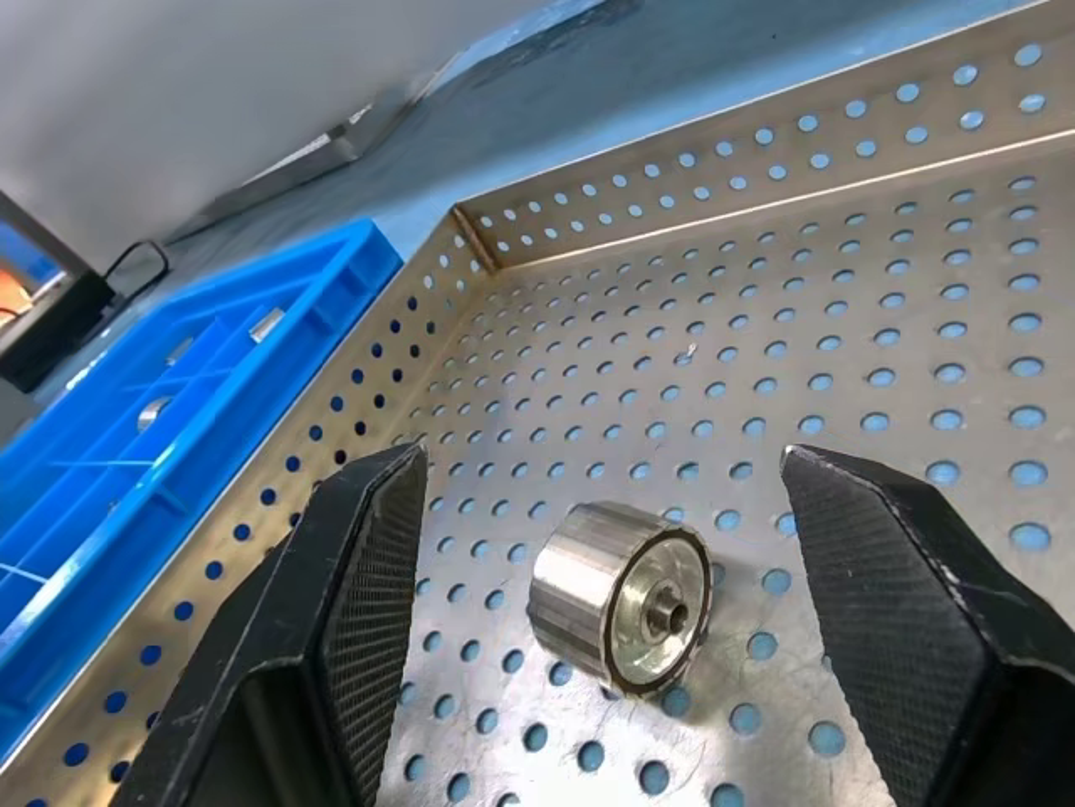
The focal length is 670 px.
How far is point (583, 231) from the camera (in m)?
0.292
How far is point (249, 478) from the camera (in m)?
0.229
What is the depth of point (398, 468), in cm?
9.1
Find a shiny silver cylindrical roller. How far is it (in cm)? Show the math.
Pixel: (622, 587)
Opposite edges: (539, 553), (701, 634)
Span in the image = √((701 − 539)² + (634 − 553)²) = 181 px
Real span ≈ 3.9 cm
Depth = focal length × real span ÷ span in the image = 670 × 3.9 ÷ 181 = 14.4 cm
